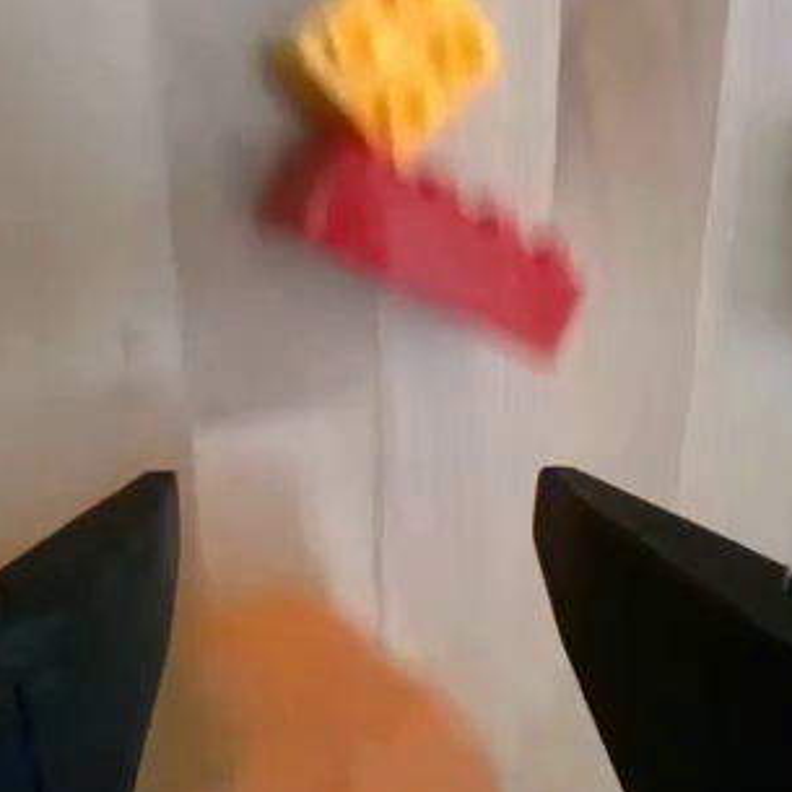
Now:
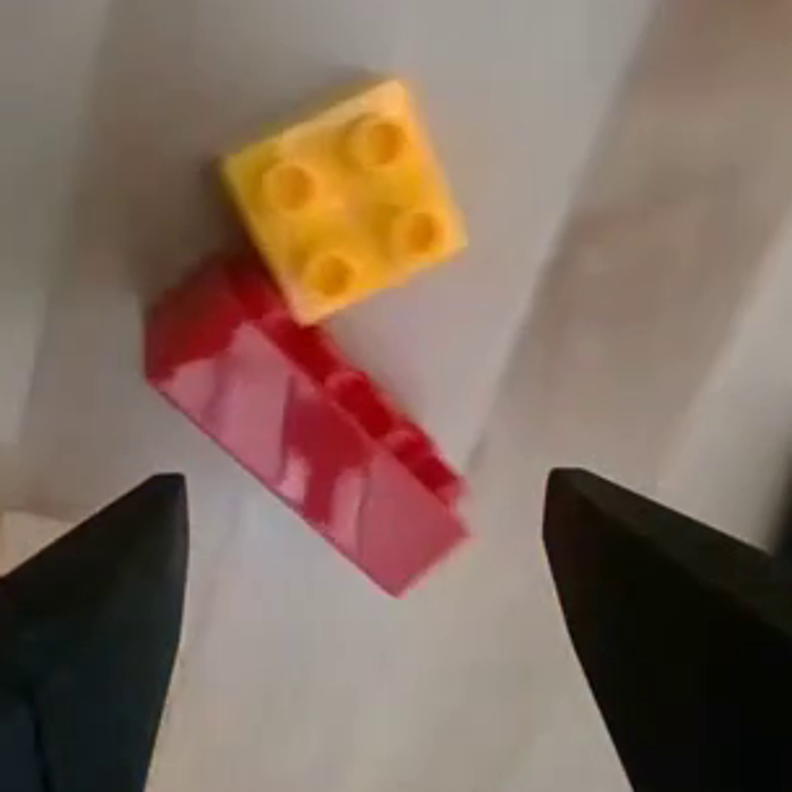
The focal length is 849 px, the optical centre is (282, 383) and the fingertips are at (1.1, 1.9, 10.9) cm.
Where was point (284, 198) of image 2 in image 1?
[355, 52]
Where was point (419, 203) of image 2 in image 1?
[459, 25]
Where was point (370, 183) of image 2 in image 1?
[418, 17]
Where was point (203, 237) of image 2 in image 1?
[285, 122]
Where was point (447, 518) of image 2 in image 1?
[561, 286]
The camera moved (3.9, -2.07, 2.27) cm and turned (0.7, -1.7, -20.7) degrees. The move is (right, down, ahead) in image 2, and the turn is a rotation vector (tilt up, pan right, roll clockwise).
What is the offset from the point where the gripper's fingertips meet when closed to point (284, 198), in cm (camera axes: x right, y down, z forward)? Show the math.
Match in image 1: (355, 52)
Lens distortion: small
Corrected for the turn = (355, 52) rotated by (-0.7, 1.7, 20.7) degrees = (490, 114)
Parallax in x = 490 - 284 = 206 px
Pixels from centre = 490 - 282 = 208 px
Depth = (focal length * move right - pixels from centre * move ahead) / parallax = (849 * 3.9 - 208 * 2.27) / 206 = (3311.1 - 472.16) / 206 = 2838.94 / 206 = 13.8 cm
Right of the camera = (x - centre x) * depth / focal length = (284 - 282) * 13.8 / 849 = 0.0 cm
Down from the camera = (y - centre y) * depth / focal length = (198 - 383) * 13.8 / 849 = -3.0 cm
Offset = (right, down, depth) - fingertips = (0.0, -3.0, 13.8) - (1.1, 1.9, 10.9) = (-1.1, -4.9, 2.9) cm
Would closing now pinch that exact spot? no
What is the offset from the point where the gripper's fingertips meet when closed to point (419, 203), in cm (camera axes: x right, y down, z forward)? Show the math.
Match in image 1: (459, 25)
Lens distortion: small
Corrected for the turn = (459, 25) rotated by (-0.7, 1.7, 20.7) degrees = (598, 124)
Parallax in x = 598 - 419 = 179 px
Pixels from centre = 598 - 282 = 316 px
Depth = (focal length * move right - pixels from centre * move ahead) / parallax = (849 * 3.9 - 316 * 2.27) / 179 = (3311.1 - 717.32) / 179 = 2593.78 / 179 = 14.5 cm
Right of the camera = (x - centre x) * depth / focal length = (419 - 282) * 14.5 / 849 = 2.3 cm
Down from the camera = (y - centre y) * depth / focal length = (203 - 383) * 14.5 / 849 = -3.1 cm
Offset = (right, down, depth) - fingertips = (2.3, -3.1, 14.5) - (1.1, 1.9, 10.9) = (1.2, -5.0, 3.6) cm
Would closing now pinch that exact spot? no
